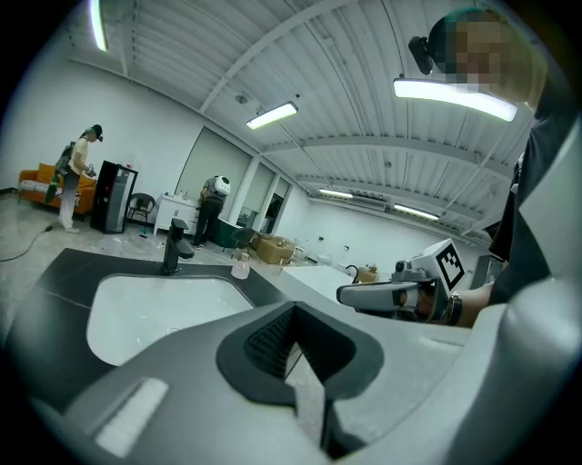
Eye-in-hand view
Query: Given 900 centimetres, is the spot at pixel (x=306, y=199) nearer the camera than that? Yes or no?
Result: Yes
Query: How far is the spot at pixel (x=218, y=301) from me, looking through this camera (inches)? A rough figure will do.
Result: I'd estimate 16 inches.
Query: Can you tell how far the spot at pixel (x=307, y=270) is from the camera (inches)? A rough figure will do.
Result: Close to 71 inches.
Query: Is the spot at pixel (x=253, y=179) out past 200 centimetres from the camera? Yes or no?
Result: Yes
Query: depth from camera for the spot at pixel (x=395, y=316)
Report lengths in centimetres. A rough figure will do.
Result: 16 centimetres, roughly.
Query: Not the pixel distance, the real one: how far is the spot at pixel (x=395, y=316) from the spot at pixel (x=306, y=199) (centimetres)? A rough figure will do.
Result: Estimated: 507 centimetres.
